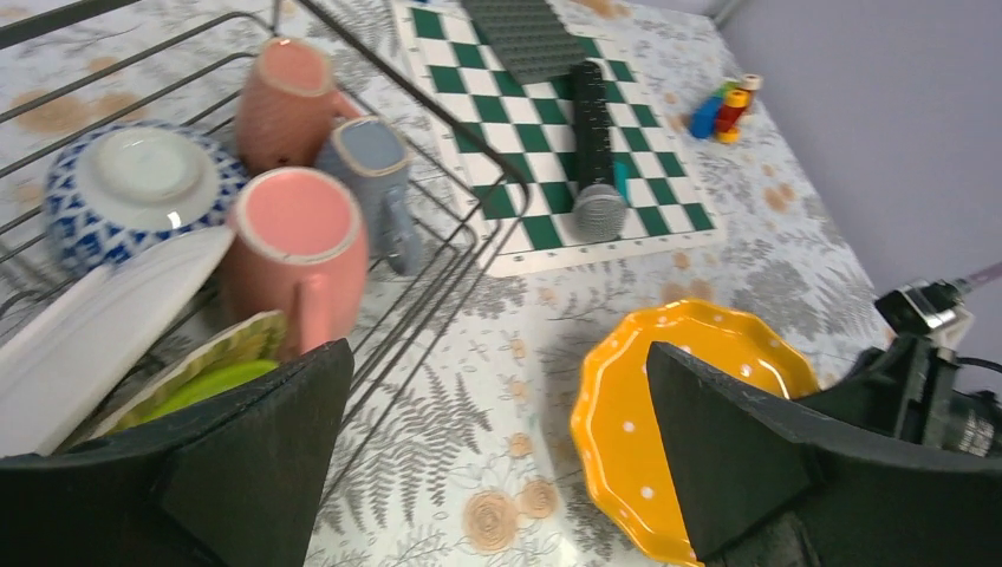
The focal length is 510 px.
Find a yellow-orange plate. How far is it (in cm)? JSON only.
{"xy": [724, 336], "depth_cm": 40.9}
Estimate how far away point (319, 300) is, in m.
0.25
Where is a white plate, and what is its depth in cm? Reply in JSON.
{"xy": [75, 351], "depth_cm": 16.8}
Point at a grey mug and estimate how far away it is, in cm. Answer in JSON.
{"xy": [363, 156], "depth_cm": 29.8}
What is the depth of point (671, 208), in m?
0.58
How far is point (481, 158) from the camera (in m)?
0.49
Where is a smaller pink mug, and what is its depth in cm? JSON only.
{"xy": [293, 268], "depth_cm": 23.6}
